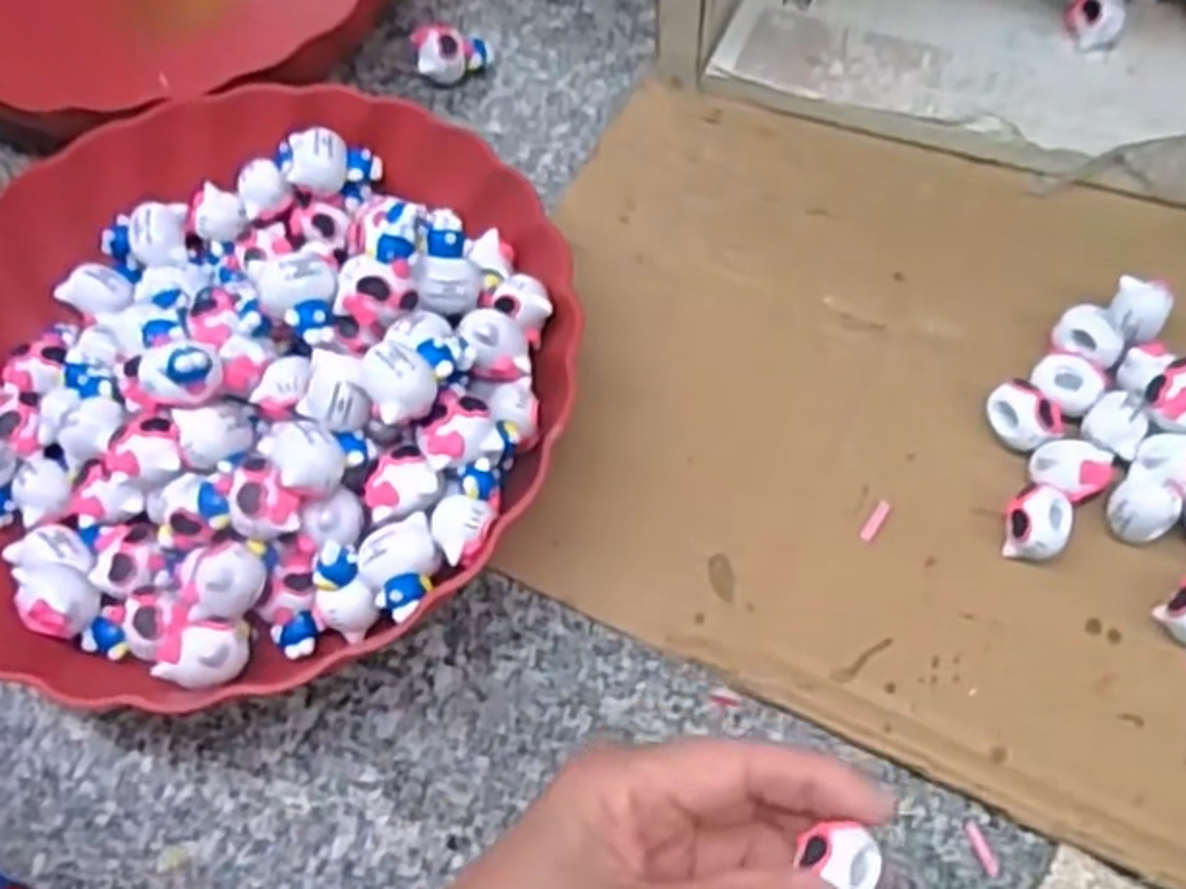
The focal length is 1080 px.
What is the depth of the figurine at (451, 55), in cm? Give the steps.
Edge pixels: (413, 53), (492, 53)
Real span ≈ 3.5 cm
Apparent span = 492 − 413 = 79 px
Depth = focal length × real span / apparent span = 1080 × 3.5 / 79 = 47.8 cm
